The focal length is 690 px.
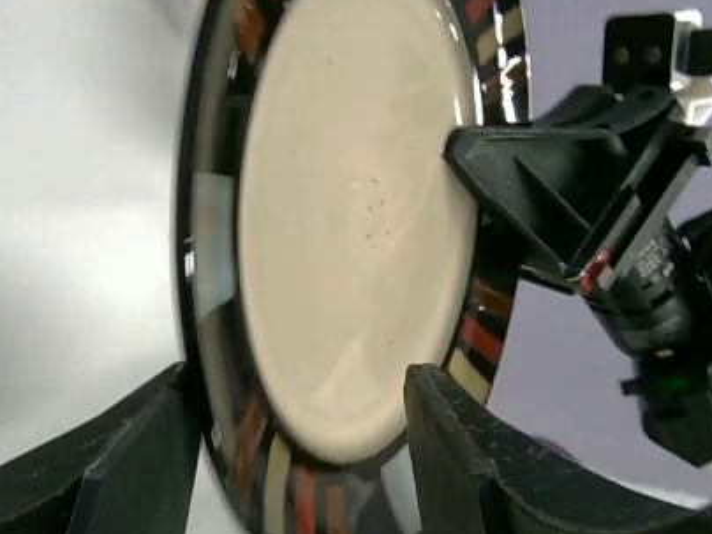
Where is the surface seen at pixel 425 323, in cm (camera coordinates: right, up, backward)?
(2.7, -2.2, -27.1)

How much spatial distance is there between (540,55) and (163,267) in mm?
554

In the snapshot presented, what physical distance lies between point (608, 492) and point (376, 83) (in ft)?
0.555

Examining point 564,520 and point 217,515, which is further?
point 217,515

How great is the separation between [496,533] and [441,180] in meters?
0.212

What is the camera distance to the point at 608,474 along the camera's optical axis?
0.802 metres

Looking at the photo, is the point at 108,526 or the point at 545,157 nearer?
the point at 108,526

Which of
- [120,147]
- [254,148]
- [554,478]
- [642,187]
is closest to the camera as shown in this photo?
[554,478]

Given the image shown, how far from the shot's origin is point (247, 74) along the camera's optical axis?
147 millimetres

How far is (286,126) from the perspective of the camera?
0.589 ft

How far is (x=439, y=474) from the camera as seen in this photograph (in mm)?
109

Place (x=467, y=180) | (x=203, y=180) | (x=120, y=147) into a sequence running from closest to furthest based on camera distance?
(x=203, y=180), (x=467, y=180), (x=120, y=147)

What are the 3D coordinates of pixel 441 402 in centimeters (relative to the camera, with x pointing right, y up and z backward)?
(1.4, -2.3, -11.5)

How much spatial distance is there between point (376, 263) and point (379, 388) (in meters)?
0.043

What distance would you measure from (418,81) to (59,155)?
7.58 inches

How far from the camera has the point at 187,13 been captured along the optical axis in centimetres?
45.9

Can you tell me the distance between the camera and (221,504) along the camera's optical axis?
0.397m

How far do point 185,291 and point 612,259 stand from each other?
0.747 ft

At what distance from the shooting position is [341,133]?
0.681ft

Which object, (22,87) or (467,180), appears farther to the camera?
(22,87)

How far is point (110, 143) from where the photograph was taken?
1.232ft

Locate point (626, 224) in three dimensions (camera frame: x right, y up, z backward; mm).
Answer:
(119, 18, -309)

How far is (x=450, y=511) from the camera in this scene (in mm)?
98
